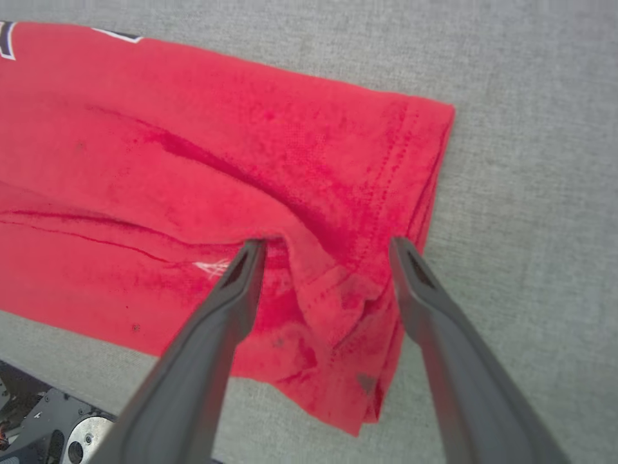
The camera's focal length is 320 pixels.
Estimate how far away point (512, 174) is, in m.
0.126
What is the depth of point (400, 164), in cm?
12.8
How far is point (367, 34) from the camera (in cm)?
14.0
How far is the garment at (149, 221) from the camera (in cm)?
15.4
